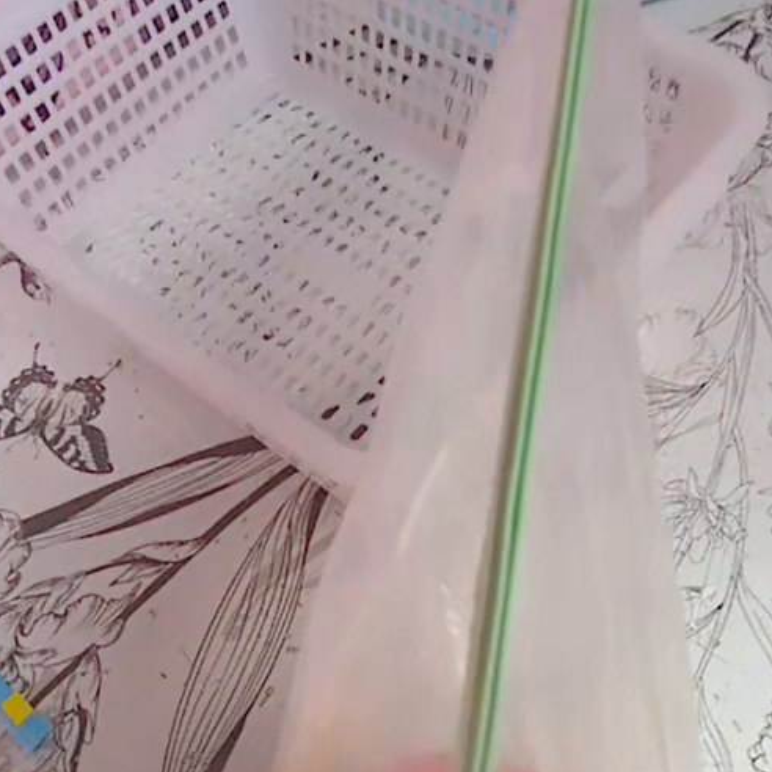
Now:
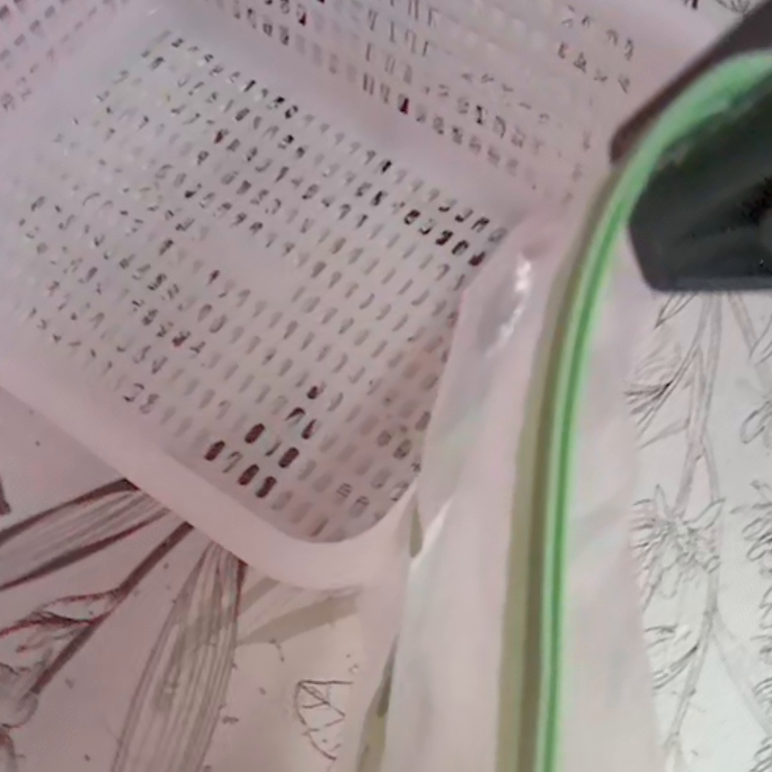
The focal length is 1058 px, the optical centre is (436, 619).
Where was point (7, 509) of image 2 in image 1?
[110, 469]
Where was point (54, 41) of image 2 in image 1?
[181, 96]
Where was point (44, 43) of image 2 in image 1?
[173, 96]
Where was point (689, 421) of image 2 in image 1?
[722, 416]
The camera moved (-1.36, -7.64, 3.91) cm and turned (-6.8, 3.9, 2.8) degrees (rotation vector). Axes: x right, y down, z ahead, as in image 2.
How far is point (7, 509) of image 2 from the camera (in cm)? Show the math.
Same point in image 1: (110, 469)
Lens distortion: small, but non-square pixels can throw off triangulation
Depth ~ 45.8 cm
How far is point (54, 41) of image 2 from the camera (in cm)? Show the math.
Same point in image 1: (181, 96)
Lens distortion: small, but non-square pixels can throw off triangulation
Depth ~ 51.8 cm
